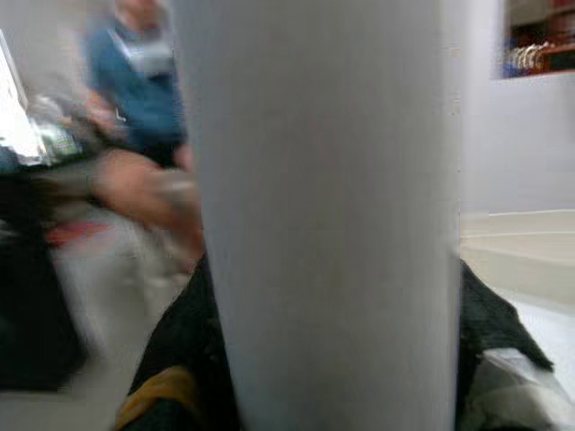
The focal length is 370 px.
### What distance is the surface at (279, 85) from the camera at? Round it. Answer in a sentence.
The z-distance from the camera to the surface at (279, 85) is 5cm.

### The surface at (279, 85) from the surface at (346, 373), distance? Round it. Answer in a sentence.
distance from the surface at (279, 85) to the surface at (346, 373) is roughly 4cm

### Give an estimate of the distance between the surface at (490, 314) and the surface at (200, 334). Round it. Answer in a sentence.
Taking depth into account, the surface at (490, 314) and the surface at (200, 334) are 5cm apart.

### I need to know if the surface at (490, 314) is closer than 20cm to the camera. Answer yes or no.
yes

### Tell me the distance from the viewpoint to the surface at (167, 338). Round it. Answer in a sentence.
As far as I can tell, the surface at (167, 338) is 6cm from the camera.

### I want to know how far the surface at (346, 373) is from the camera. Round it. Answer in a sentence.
Measured from the camera, the surface at (346, 373) is 6cm away.

